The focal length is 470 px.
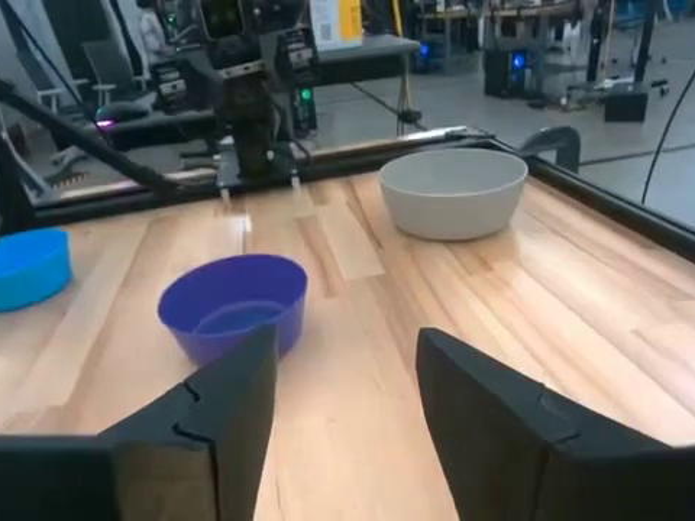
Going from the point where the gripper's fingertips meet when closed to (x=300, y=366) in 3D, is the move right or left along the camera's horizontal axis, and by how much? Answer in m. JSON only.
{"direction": "left", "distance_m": 0.038}

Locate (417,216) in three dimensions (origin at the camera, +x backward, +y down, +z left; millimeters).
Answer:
(-482, -44, -70)

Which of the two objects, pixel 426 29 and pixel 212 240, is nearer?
pixel 212 240

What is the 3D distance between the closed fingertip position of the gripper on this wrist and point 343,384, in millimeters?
235

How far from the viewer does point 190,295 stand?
395 millimetres

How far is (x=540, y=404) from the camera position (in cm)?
7.1

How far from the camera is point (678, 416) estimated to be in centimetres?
29.3

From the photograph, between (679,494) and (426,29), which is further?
(426,29)

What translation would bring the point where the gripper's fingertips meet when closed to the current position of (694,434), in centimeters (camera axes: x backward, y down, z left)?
(-17.2, 8.0, -19.5)

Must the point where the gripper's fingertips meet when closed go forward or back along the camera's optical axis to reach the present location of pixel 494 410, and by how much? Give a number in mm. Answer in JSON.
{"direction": "back", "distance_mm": 36}

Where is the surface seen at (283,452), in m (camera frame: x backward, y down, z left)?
(-0.287, 0.118, 0.040)

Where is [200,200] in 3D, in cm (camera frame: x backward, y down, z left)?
(-69.6, -9.0, 22.2)

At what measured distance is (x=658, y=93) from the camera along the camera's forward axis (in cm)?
432.0

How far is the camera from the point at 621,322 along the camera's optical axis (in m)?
0.371

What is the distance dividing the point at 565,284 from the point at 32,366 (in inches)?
18.18

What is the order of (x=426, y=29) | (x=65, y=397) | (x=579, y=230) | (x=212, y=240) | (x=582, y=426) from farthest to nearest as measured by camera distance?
1. (x=426, y=29)
2. (x=212, y=240)
3. (x=579, y=230)
4. (x=65, y=397)
5. (x=582, y=426)

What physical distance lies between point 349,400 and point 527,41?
5.190 m

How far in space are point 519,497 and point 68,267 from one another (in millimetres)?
555

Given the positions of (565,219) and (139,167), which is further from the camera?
(139,167)

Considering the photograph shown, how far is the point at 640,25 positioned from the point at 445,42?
1.902 meters

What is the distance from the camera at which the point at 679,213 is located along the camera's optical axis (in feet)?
7.897

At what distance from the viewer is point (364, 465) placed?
276mm

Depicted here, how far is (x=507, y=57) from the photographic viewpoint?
4.826 meters

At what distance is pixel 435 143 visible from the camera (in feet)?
2.607

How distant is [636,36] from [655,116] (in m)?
1.100

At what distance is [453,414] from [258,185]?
25.19 inches

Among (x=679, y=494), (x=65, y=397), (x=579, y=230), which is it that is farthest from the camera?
(x=579, y=230)
